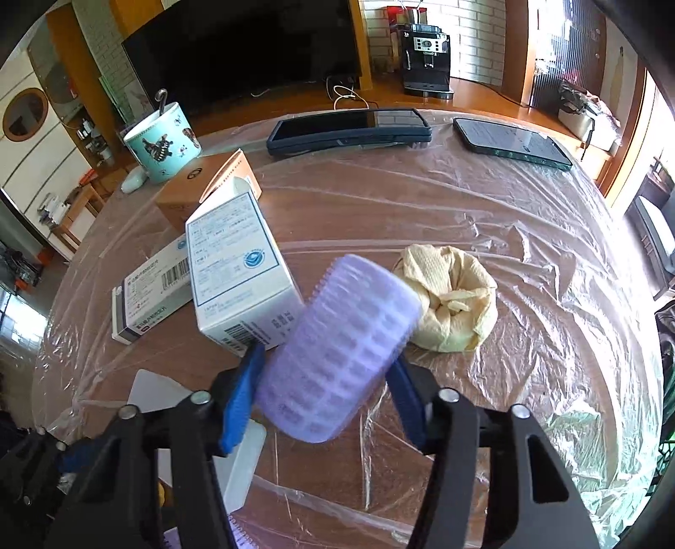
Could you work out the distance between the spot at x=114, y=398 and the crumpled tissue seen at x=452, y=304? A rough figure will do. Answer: 23 cm.
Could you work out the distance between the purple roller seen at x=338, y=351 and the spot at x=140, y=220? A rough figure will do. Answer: 28 cm.
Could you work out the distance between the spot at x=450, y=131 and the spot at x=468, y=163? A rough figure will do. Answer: 7 cm.
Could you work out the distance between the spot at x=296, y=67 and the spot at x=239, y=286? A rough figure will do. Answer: 135 cm.
